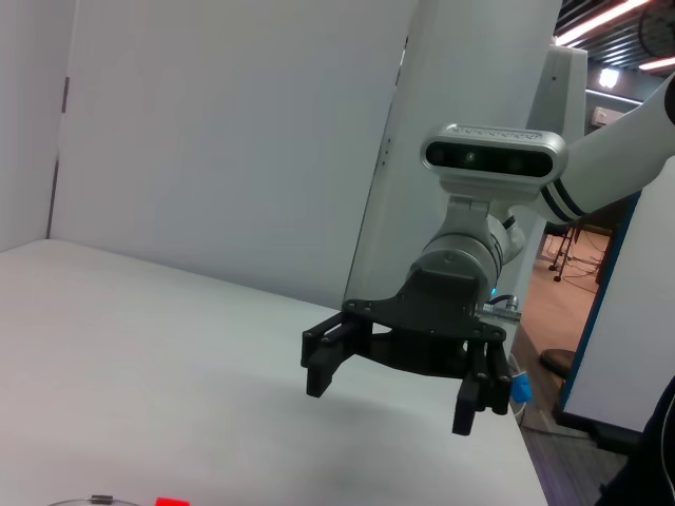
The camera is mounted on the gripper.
Estimate the distance from the camera to the spot at (378, 38). [cm] Number only.
=> 79.3
Find the depth of the spot at (614, 349). [cm] Number only.
=> 177.2
Which sits further from the lens, the spot at (645, 253) or the spot at (129, 34)?
=> spot at (645, 253)
Please report the distance between the lens and the spot at (288, 217). [cm] Number only.
=> 83.5
Let me know the depth of the spot at (297, 456). [cm] Number only.
=> 47.4
dist the spot at (74, 18) to the spot at (378, 38) (cm)? Number only.
=> 37.5
Roughly how far is the spot at (129, 34) from the spot at (614, 349) in the actual scene (cm)? Number only.
=> 150.7
Determine the distance from the spot at (297, 456) to the spot at (645, 253). [cm] Number only.
=> 149.9
